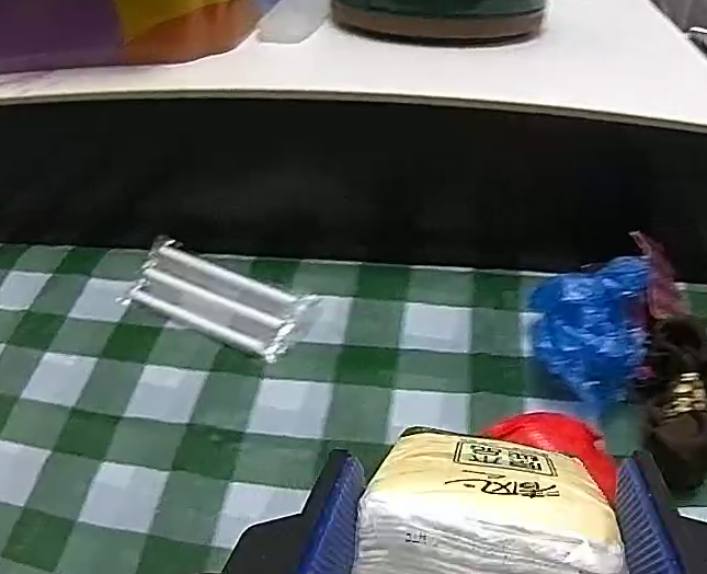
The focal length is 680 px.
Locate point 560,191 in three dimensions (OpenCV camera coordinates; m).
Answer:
(0.104, -0.049, 0.327)

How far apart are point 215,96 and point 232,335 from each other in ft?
0.389

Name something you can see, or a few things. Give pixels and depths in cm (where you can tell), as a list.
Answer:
- pale yellow tissue pack (494, 537): 10.4 cm
- white low table (319, 77): 33.3 cm
- clear plastic packet (220, 296)
- brown wrapper (703, 405): 23.9 cm
- blue bag (593, 323): 27.4 cm

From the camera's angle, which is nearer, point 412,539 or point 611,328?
point 412,539

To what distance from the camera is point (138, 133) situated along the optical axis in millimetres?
345

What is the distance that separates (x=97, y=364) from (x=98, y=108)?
0.134 meters

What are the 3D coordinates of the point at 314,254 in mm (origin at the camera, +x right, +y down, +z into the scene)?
(-22, -18, 372)

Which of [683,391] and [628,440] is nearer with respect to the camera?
[683,391]

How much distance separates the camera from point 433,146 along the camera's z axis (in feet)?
1.066

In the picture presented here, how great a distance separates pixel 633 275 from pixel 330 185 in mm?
158

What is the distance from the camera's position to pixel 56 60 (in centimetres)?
36.6

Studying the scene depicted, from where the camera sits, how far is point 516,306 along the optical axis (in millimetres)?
335

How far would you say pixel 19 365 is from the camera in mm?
315

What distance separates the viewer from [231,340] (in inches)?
12.63

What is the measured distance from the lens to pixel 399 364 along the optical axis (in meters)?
0.310

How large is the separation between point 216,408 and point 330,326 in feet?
0.235

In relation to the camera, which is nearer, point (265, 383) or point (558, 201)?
point (265, 383)

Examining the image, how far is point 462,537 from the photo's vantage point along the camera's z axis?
0.106 metres
